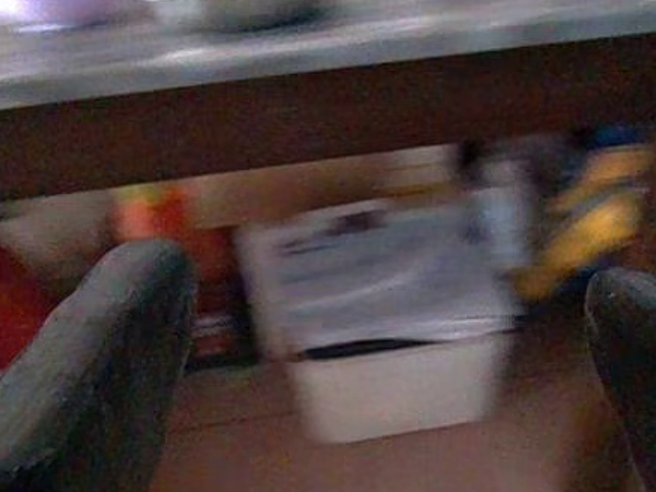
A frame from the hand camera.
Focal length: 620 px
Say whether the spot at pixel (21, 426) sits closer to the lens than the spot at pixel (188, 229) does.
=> Yes
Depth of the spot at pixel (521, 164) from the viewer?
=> The depth is 104.6 cm.
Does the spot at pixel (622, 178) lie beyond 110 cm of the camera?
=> No
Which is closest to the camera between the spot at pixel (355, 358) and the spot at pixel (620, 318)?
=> The spot at pixel (620, 318), it seems.
